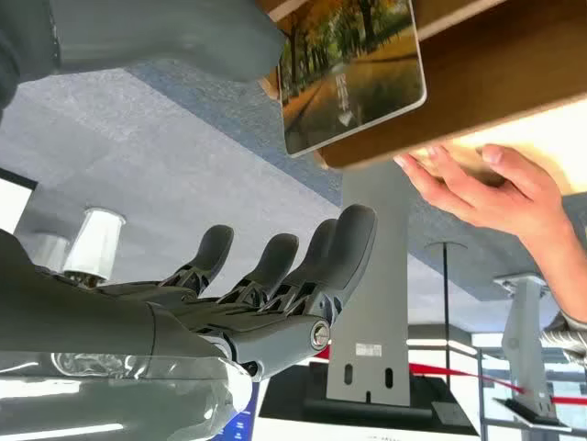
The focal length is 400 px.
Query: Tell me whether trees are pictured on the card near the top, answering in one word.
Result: Yes
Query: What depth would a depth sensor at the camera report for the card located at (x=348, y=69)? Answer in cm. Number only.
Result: 12.7
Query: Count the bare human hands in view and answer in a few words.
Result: One human hand
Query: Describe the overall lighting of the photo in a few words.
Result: Bright indoor lighting
